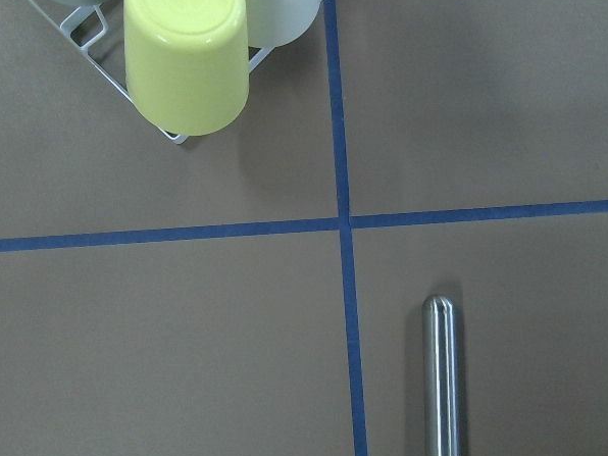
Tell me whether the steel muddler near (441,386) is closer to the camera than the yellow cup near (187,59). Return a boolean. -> false
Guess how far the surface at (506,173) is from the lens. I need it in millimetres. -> 377 mm
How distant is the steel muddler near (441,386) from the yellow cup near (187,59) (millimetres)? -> 284 mm
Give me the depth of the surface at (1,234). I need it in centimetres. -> 37.7 cm
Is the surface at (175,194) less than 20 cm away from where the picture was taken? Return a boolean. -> false
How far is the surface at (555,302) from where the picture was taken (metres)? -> 0.369 m
